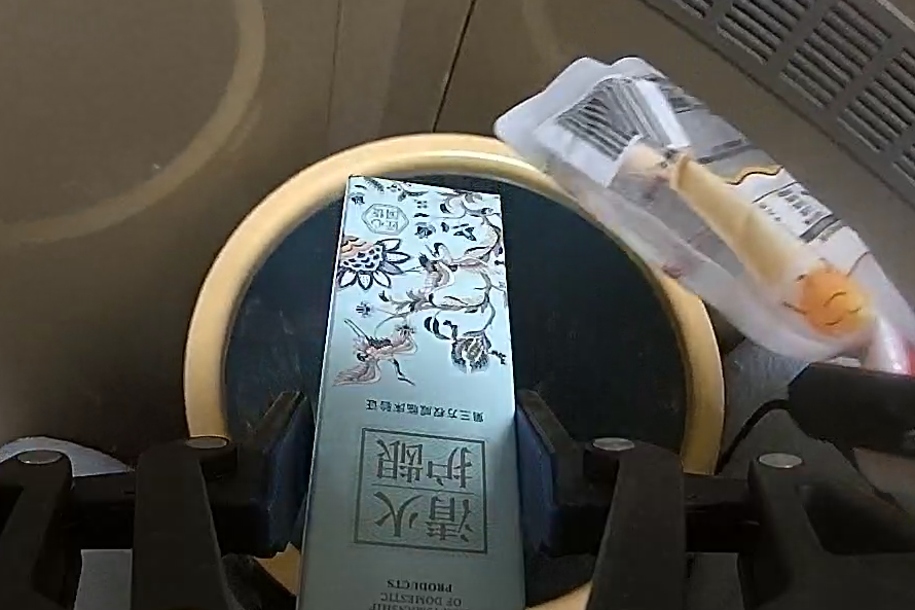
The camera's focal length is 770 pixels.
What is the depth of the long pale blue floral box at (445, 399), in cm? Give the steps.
Physical span ≈ 3.7 cm
Opposite edges: (318, 399), (515, 399)
Apparent span = 515 - 318 = 197 px
Distance from the camera = focal length · physical span / apparent span = 770 · 3.7 / 197 = 14.5 cm
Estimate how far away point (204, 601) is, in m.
0.065
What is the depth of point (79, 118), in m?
0.254
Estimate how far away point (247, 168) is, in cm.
41.5
